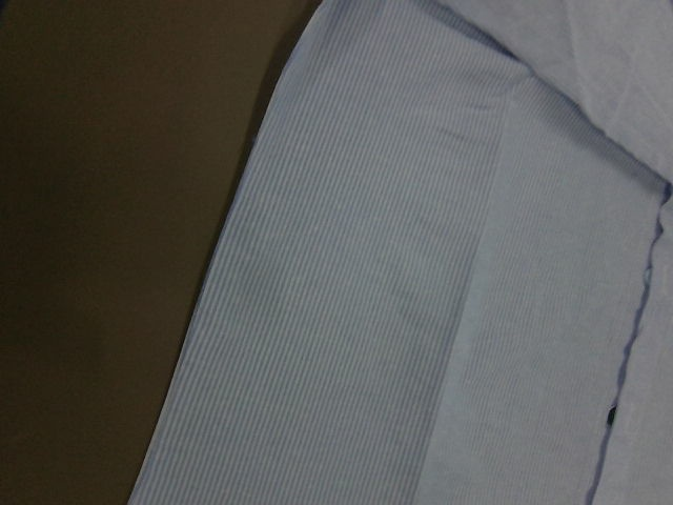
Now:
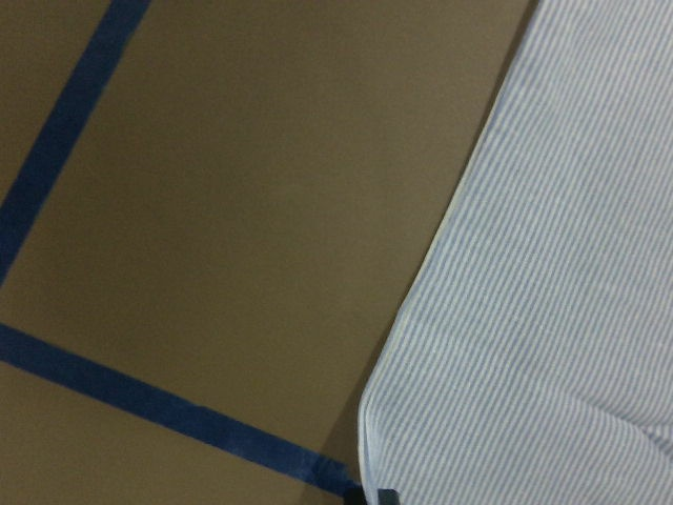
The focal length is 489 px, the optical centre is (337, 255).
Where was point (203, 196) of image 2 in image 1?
out of view
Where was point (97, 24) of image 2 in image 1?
out of view
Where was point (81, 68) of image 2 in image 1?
out of view
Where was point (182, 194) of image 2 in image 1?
out of view
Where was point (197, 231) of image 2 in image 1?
out of view
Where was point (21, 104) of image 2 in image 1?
out of view
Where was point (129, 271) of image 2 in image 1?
out of view
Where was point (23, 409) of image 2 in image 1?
out of view
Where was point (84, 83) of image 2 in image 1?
out of view
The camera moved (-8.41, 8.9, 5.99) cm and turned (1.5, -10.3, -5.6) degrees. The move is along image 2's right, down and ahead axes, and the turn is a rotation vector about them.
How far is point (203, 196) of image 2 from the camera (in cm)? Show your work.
In image 1: out of view, so can't triangulate
Depth by eye ≈ 15.1 cm
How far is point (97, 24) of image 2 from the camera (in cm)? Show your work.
In image 1: out of view, so can't triangulate
Depth by eye ≈ 14.7 cm
